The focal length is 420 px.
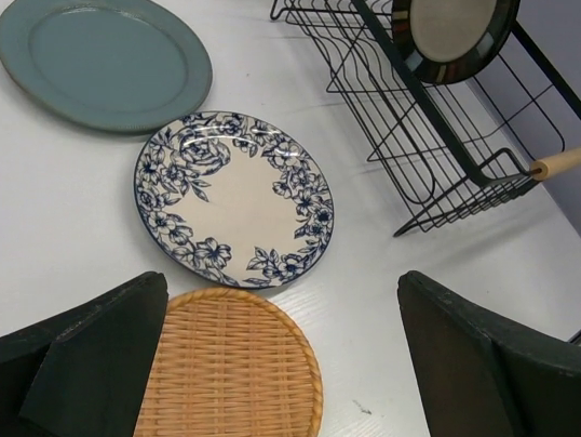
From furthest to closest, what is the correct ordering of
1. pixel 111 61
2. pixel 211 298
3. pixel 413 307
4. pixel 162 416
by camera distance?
pixel 111 61
pixel 211 298
pixel 162 416
pixel 413 307

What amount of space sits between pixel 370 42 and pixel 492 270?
0.429 meters

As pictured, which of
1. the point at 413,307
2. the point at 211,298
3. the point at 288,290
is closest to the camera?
the point at 413,307

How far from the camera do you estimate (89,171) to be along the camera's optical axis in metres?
0.414

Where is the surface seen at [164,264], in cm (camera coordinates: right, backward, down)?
(-11.8, -39.7, 4.3)

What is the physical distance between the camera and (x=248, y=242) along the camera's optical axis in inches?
17.23

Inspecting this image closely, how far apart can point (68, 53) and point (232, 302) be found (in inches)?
12.84

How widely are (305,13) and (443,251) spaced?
0.438 metres

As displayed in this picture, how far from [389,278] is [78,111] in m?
0.379

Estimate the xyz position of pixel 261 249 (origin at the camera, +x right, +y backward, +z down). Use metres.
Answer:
(-0.030, -0.439, 0.032)

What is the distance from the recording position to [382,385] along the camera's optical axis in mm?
423

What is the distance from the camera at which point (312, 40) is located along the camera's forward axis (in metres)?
0.666

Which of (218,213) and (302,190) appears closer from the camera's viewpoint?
(218,213)

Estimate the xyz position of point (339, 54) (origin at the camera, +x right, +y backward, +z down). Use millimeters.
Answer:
(78, -674, -259)

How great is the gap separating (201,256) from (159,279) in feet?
0.870

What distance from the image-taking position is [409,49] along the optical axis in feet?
2.218

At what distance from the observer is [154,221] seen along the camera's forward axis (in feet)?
1.316

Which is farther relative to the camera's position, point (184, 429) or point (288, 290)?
point (288, 290)

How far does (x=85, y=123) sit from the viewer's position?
0.423 metres

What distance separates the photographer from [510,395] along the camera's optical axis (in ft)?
0.238

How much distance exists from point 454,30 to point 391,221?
0.308 m

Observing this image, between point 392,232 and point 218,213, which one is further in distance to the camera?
point 392,232

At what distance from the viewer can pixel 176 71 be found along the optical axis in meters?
0.512
